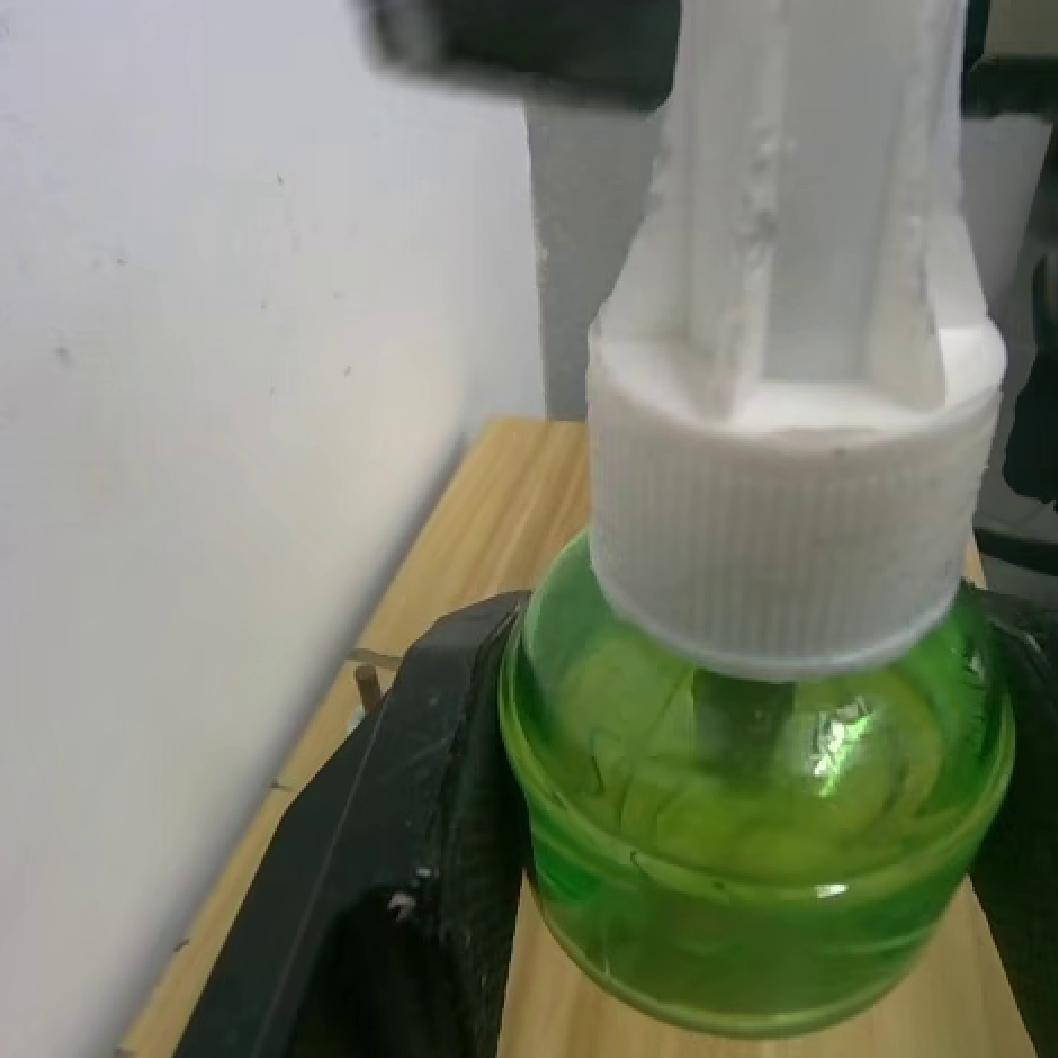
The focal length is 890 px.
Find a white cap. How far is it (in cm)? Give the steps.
Location: (800, 354)
Edges: (593, 341), (1000, 341)
Apparent span = 1000 - 593 = 407 px
Actual span ≈ 2.7 cm
Depth = focal length * actual span / apparent span = 890 * 2.7 / 407 = 5.9 cm
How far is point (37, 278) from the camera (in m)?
0.240
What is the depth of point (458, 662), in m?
0.073
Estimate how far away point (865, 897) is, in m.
0.064
